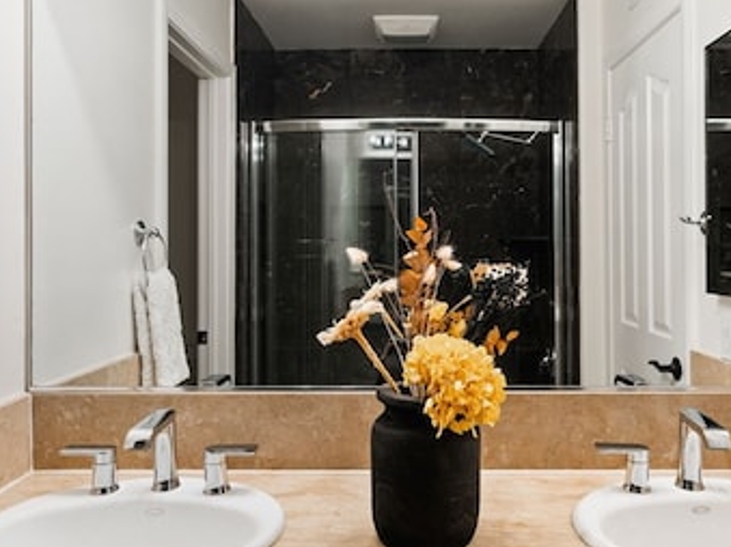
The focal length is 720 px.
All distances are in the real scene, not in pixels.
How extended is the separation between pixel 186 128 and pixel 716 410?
1207 millimetres

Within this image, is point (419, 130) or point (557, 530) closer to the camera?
point (557, 530)

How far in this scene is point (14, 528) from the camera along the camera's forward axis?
3.87ft

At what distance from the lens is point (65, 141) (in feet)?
4.88

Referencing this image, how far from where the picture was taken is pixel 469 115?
4.66ft

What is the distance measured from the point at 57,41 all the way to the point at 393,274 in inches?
32.7

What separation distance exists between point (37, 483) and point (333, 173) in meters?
0.82

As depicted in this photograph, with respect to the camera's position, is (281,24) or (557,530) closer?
(557,530)

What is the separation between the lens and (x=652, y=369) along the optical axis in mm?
1414

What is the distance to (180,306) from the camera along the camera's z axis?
1.47m

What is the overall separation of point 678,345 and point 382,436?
0.70 meters

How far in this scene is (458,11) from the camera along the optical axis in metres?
1.42

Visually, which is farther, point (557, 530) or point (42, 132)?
point (42, 132)

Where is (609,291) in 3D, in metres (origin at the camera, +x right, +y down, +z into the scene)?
(0.49, 0.04, 1.42)

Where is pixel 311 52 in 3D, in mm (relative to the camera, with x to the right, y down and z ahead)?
(-106, -442, 1446)

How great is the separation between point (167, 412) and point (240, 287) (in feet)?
0.96

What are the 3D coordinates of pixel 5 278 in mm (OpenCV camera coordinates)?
(-684, 11, 1395)

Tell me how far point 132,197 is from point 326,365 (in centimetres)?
53

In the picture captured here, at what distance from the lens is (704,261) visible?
140 cm

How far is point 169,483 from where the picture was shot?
1.29m

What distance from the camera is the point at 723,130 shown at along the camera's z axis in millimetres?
1404
